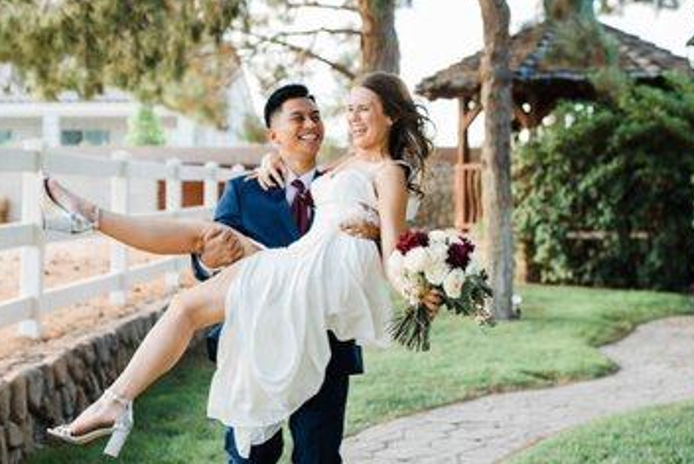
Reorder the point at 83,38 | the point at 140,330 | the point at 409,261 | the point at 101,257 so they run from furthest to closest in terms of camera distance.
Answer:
the point at 101,257, the point at 83,38, the point at 140,330, the point at 409,261

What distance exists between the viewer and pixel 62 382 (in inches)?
273

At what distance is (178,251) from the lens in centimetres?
426

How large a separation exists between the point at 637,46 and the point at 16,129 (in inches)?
834

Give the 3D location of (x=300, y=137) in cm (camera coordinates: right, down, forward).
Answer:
(-18, -36, 444)

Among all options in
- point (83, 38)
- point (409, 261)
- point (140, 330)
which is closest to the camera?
point (409, 261)

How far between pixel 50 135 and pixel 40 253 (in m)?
28.1

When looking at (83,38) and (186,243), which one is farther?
(83,38)

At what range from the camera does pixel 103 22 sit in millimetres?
11139

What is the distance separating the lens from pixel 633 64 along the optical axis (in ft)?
65.6

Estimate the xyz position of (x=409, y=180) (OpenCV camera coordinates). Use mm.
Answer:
(226, -186, 4251)

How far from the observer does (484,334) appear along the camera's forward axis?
11.9 metres

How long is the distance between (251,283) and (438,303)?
666 mm

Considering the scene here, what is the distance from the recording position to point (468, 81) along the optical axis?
19564 millimetres

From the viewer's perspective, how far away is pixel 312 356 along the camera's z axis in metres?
4.05

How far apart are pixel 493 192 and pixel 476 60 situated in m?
7.62

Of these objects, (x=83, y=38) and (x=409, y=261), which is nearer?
(x=409, y=261)

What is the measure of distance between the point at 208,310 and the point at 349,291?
20.7 inches

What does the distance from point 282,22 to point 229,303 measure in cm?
1400

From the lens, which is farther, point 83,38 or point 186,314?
point 83,38

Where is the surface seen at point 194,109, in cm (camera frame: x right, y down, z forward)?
(-239, -191, 1825)

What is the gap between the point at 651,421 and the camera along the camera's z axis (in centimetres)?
741

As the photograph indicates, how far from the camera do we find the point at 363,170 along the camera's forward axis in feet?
13.6
